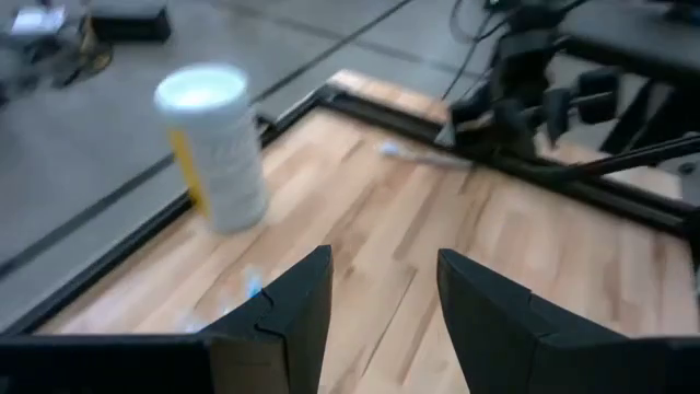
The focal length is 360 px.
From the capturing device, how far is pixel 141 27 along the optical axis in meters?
2.732

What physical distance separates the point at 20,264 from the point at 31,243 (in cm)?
10.3

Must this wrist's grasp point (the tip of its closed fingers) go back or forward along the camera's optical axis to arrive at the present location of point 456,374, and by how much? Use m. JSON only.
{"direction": "forward", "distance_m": 0.299}

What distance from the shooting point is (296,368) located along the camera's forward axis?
0.221 feet

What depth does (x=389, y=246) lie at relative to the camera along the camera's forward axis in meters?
0.533

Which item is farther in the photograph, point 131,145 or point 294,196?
point 131,145

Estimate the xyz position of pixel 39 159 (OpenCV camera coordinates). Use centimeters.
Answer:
(-165.8, -21.7, 185.5)

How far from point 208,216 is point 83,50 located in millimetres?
3020

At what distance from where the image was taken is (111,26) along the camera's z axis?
2.707 metres

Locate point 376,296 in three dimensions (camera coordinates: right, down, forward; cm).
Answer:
(3.2, 12.8, 47.5)

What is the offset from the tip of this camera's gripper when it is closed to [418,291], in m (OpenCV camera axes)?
(0.079, 0.105, 0.374)

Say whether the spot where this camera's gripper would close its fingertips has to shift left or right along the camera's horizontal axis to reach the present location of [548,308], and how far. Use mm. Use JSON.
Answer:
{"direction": "right", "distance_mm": 28}

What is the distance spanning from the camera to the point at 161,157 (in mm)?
1914

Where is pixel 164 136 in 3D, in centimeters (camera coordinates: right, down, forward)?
(-108.9, -37.0, 203.5)

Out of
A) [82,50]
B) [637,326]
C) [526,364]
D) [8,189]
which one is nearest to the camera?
[526,364]

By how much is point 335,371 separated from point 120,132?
2185mm

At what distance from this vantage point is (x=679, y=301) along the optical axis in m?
0.488

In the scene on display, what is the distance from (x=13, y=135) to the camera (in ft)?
6.490

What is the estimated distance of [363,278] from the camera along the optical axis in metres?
0.493

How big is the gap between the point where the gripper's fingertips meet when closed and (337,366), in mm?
347

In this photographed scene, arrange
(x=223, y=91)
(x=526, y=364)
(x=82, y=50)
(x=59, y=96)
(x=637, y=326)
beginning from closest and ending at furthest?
(x=526, y=364) < (x=223, y=91) < (x=637, y=326) < (x=59, y=96) < (x=82, y=50)

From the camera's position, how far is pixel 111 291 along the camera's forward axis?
46.0cm

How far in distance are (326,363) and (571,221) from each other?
1.505ft

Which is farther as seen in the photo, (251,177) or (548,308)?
(251,177)

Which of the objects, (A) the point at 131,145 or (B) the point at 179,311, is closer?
(B) the point at 179,311

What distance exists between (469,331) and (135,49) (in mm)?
3387

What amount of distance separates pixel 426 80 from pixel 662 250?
2294 millimetres
